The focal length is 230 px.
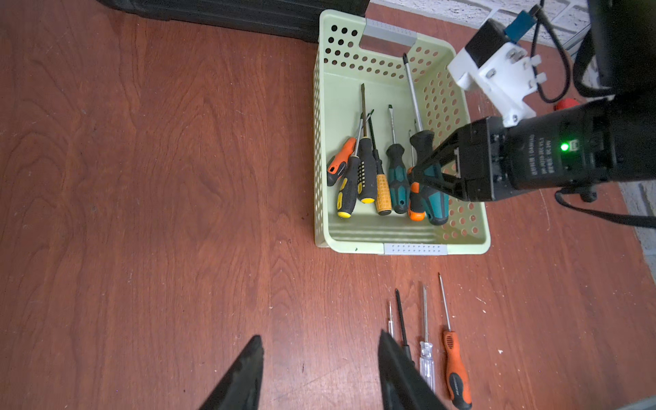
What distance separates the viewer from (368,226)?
335 mm

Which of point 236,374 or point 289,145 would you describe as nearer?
point 236,374

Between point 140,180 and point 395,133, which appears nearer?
point 140,180

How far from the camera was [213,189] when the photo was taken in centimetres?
29.7

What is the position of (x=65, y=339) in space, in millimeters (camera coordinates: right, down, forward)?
(-258, 123, 228)

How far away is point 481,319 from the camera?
344mm

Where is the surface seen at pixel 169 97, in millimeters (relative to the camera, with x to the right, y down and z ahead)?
(-211, -141, 313)

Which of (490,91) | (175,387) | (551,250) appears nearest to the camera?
(490,91)

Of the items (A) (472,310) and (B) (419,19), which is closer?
(A) (472,310)

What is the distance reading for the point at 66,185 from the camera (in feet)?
0.852

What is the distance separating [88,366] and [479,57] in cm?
48.3

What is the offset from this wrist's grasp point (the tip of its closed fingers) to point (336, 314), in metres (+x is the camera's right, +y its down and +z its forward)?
(0.016, 0.078, 0.200)

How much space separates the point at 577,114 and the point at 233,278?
0.347 metres

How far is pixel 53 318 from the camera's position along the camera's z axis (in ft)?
0.753

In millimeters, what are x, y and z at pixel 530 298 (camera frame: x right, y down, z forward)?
(339, 140, 376)

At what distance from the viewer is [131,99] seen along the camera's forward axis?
300 mm

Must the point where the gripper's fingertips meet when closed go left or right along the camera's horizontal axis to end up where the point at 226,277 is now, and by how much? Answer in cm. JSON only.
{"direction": "left", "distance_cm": 11.7}

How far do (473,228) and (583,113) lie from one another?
0.536 feet

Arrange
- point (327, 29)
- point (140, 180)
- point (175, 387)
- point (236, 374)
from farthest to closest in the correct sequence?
point (327, 29), point (140, 180), point (175, 387), point (236, 374)

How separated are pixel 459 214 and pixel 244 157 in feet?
1.017

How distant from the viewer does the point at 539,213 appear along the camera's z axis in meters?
0.428

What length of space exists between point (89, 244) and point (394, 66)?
0.473 meters

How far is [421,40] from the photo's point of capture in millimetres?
343

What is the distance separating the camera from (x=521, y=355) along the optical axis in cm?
34.6

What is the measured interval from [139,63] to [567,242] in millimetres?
760

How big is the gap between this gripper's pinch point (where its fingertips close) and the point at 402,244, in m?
0.180

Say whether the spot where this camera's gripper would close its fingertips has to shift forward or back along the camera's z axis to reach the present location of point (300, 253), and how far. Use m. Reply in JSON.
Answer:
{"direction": "forward", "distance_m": 0.208}
